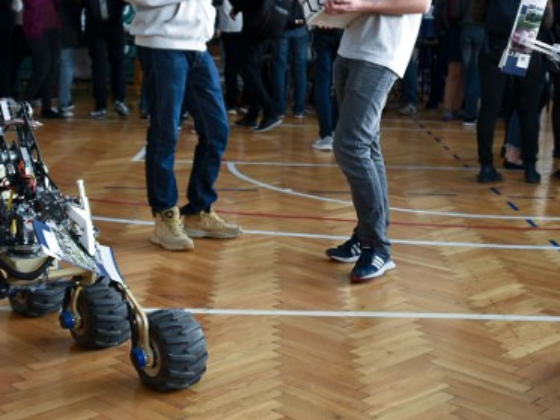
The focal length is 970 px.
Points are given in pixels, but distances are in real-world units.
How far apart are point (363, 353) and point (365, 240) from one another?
85 cm

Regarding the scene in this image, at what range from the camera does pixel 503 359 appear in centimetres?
312

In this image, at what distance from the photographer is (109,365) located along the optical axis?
306 cm

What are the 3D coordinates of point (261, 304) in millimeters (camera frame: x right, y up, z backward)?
(-67, -347, -3606)

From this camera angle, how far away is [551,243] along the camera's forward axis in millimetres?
4570

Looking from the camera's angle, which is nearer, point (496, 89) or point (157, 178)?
point (157, 178)

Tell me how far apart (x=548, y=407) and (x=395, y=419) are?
1.50ft

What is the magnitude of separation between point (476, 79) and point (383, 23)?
203 inches

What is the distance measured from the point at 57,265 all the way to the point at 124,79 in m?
5.93

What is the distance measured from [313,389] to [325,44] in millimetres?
4629

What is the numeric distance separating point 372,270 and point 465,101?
511 centimetres

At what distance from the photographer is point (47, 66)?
27.3 feet

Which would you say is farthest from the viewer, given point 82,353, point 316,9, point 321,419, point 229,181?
point 229,181

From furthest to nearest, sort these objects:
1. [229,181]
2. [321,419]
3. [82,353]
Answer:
[229,181] → [82,353] → [321,419]

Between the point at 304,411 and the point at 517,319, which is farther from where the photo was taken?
the point at 517,319

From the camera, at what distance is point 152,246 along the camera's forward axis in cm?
436

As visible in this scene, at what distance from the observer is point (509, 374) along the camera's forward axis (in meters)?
3.00

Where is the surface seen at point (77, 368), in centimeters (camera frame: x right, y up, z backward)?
(-61, -48, -304)

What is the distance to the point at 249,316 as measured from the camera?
3.48 metres

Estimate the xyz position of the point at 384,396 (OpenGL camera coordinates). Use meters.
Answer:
(0.30, -0.54, -2.83)

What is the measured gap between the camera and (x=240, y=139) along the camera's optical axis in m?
7.47

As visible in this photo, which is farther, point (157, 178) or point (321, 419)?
point (157, 178)

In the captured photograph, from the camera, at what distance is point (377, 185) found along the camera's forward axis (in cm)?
385
